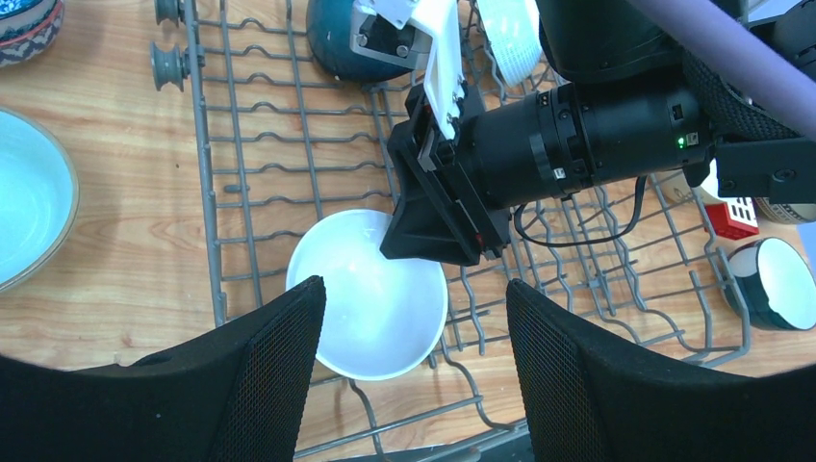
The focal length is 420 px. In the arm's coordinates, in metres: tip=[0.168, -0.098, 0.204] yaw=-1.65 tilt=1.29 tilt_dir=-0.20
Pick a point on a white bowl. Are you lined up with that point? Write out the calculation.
White bowl: at (356, 308)
Where the gripper would land, going straight down: (312, 347)
Offset right in the image ≈ 0.027 m
Offset up in the image ≈ 0.029 m
Image right, in the arm's axes = (cos(yaw), sin(yaw)) = (cos(-1.65), sin(-1.65)) = (-0.079, -0.997)
Image up, in the arm's axes = (-sin(yaw), cos(yaw)) = (0.997, -0.079)
Move = offset right × image right + offset up × image up = 0.027 × (-0.079, -0.997) + 0.029 × (0.997, -0.079) = (0.027, -0.029) m
New position = tip + move = (0.168, -0.098) + (0.027, -0.029) = (0.195, -0.127) m
Length of the move = √(0.027² + (-0.029)²) = 0.040 m
Lined up (within 0.02 m)? 0.040 ≥ 0.02, so no
